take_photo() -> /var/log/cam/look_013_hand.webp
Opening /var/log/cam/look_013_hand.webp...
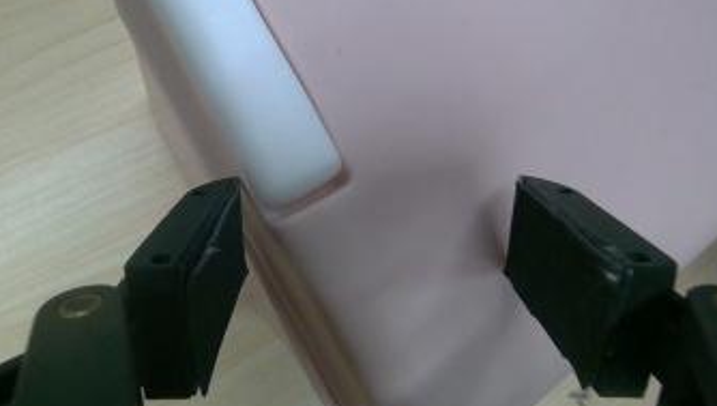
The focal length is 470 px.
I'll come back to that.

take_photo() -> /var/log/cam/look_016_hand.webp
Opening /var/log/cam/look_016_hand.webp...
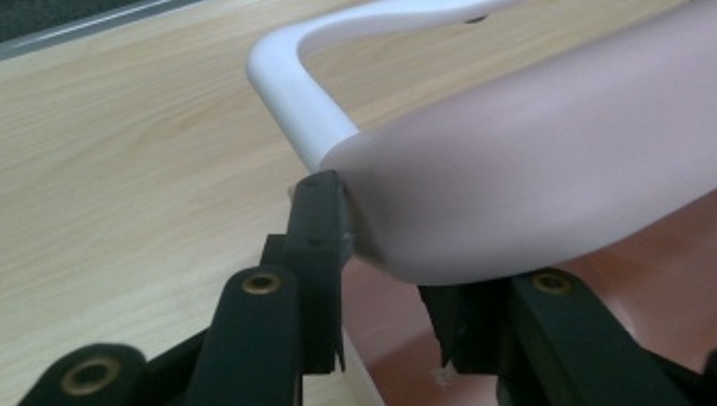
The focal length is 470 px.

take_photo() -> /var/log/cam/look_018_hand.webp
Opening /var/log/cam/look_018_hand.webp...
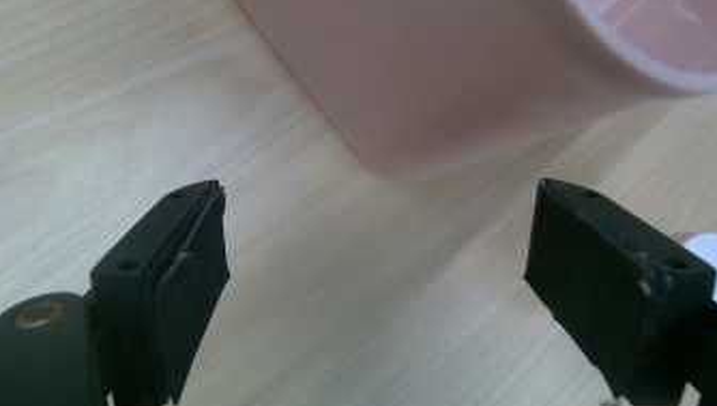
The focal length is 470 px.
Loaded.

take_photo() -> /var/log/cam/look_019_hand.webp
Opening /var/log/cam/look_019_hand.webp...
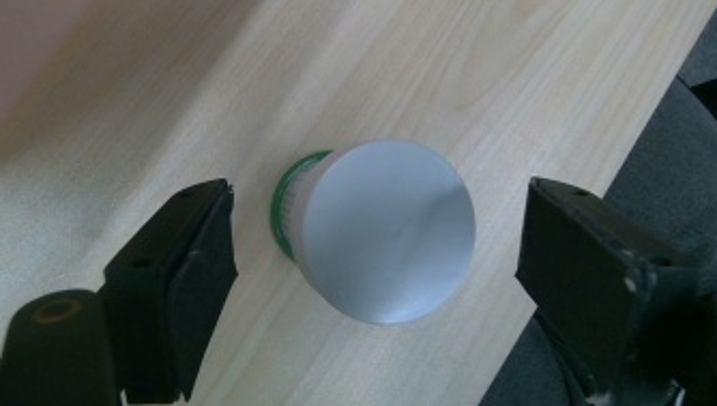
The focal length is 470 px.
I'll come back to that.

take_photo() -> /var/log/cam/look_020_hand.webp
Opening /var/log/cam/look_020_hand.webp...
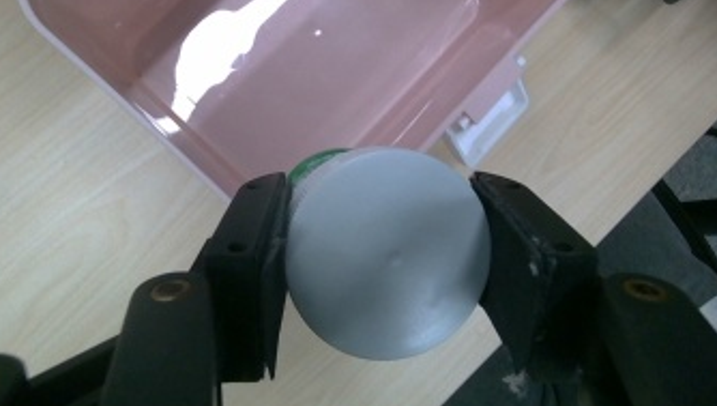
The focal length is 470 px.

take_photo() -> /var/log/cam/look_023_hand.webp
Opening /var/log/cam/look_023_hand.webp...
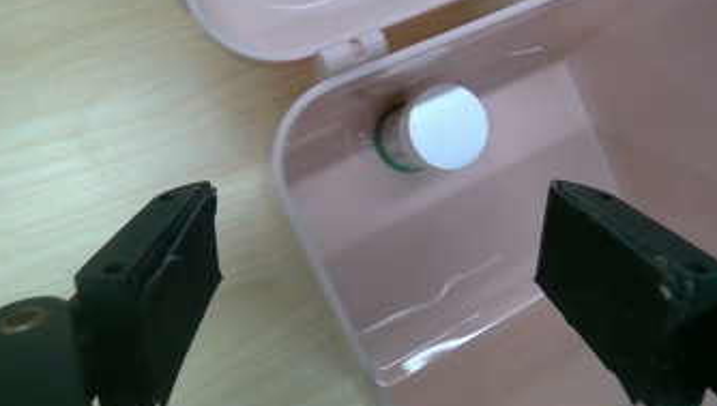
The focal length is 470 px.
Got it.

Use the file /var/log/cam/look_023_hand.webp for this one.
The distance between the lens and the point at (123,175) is 9 inches.
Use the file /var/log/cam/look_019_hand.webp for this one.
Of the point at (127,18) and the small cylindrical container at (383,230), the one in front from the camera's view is the small cylindrical container at (383,230).
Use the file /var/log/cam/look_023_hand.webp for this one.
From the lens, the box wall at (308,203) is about 10 inches away.
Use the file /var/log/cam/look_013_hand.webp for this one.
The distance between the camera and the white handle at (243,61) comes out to 4 inches.
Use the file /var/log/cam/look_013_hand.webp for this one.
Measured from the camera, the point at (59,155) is 8 inches away.
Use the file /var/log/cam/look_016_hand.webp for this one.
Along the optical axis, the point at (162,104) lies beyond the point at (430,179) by 11 inches.
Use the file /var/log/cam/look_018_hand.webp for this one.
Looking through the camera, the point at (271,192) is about 7 inches away.
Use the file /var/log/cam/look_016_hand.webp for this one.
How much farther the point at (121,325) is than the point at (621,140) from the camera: 9 inches.
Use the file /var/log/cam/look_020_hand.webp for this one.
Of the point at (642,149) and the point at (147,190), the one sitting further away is the point at (642,149).
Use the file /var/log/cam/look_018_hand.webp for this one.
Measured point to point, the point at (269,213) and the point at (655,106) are 8 inches apart.
